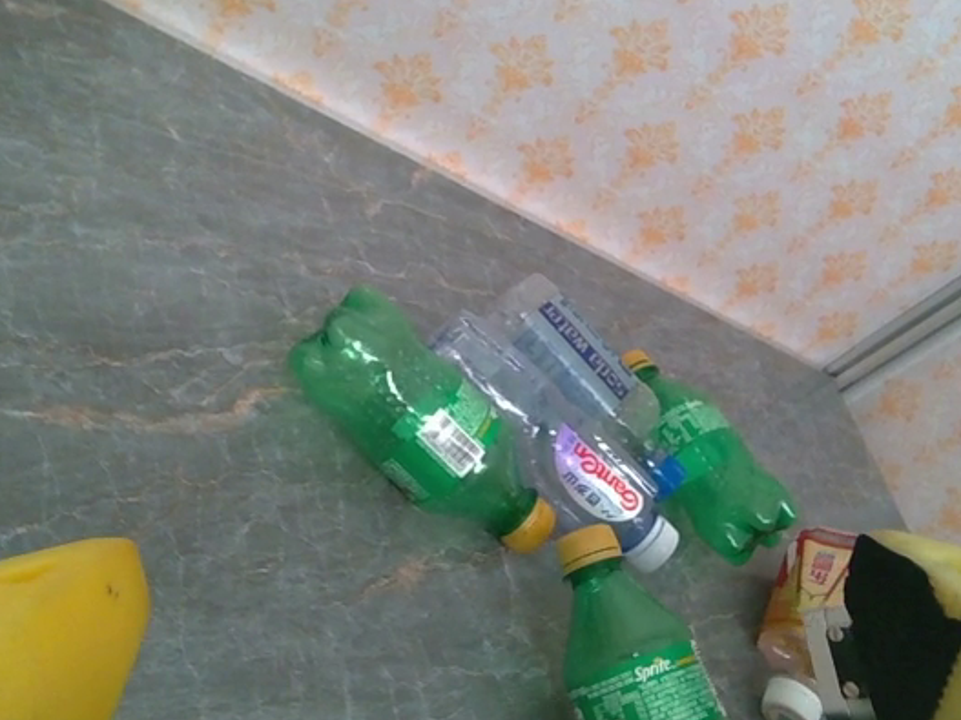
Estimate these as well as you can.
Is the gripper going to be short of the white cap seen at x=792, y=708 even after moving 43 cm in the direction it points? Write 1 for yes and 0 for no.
0
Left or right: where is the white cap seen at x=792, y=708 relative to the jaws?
Right, no doubt.
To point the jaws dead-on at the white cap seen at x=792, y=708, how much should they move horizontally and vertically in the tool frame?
Go 17.2 cm to the right and 30.9 cm down.
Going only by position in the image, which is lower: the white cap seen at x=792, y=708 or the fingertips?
The white cap seen at x=792, y=708 is lower in the image.
